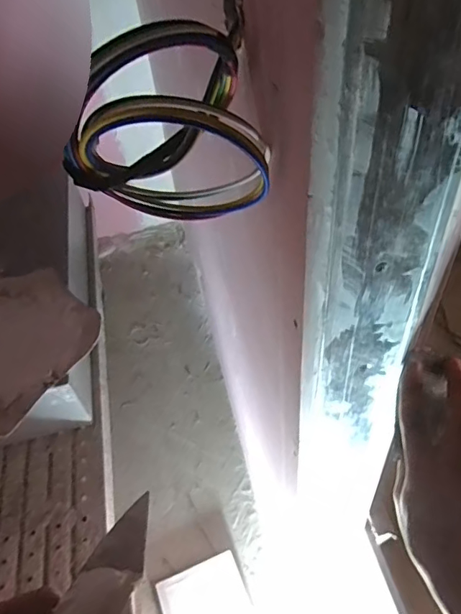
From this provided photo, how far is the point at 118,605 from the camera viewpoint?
0.905ft

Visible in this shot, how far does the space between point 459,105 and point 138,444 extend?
61.84 inches

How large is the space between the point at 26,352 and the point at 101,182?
1009mm

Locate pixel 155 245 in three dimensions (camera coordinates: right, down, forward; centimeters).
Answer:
(-35.9, -29.7, 229.0)

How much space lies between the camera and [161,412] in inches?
66.89

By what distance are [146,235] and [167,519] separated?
4.560ft

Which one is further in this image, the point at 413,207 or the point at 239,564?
the point at 239,564

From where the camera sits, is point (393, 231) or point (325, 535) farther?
point (325, 535)

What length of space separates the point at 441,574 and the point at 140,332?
1678 mm

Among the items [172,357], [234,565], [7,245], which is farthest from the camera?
[172,357]

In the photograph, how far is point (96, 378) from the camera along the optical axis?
140.8 centimetres

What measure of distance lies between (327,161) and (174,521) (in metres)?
1.411

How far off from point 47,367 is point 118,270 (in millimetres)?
1097

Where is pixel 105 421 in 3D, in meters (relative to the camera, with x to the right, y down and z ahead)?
(-0.346, 0.318, 1.318)

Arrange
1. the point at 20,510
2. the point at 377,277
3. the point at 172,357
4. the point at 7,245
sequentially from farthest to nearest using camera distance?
1. the point at 172,357
2. the point at 7,245
3. the point at 20,510
4. the point at 377,277

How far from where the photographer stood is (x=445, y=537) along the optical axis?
35.3 centimetres

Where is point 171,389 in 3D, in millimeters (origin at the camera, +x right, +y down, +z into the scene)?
(-217, 304, 1752)

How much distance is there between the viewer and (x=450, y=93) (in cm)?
21.7

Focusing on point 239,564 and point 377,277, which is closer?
point 377,277

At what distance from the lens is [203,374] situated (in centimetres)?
178.2

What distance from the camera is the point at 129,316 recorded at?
2.003 metres

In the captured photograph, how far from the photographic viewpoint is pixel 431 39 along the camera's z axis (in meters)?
0.197

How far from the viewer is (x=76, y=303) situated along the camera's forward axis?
1.304 metres
